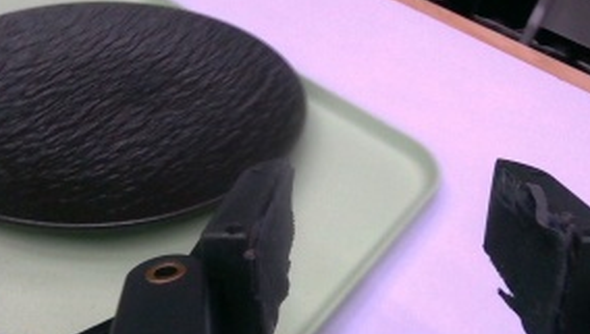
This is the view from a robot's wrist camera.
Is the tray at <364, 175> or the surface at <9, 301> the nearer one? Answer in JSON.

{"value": "surface at <9, 301>"}

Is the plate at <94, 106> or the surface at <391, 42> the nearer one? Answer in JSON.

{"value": "plate at <94, 106>"}

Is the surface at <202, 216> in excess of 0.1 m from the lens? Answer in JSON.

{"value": true}

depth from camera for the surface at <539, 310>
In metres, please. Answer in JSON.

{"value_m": 0.076}

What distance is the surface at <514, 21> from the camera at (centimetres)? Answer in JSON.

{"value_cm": 167.0}

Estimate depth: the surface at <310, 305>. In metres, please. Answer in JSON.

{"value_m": 0.201}

